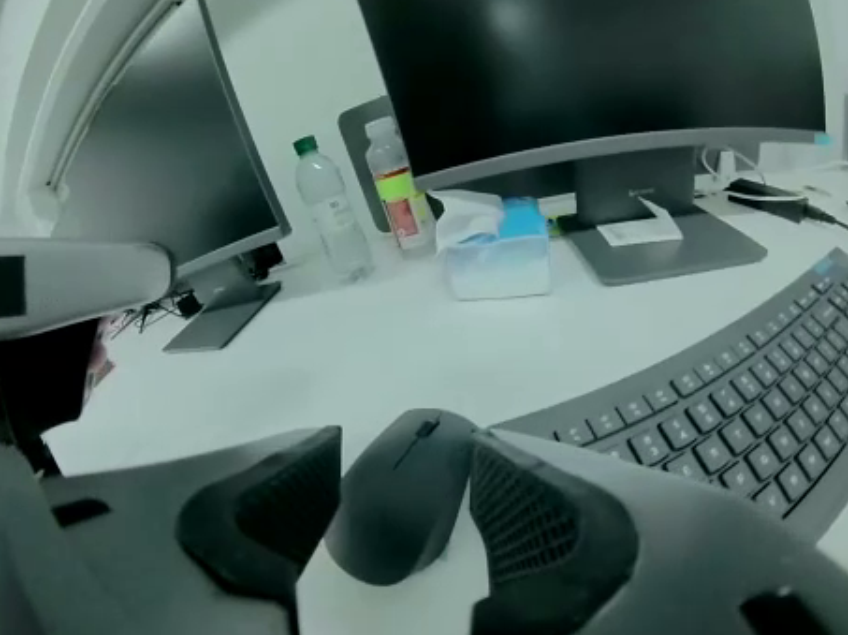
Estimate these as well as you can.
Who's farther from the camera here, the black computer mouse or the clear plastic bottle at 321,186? the clear plastic bottle
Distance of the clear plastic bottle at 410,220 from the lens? about 0.394 m
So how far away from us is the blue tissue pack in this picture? about 0.255 m
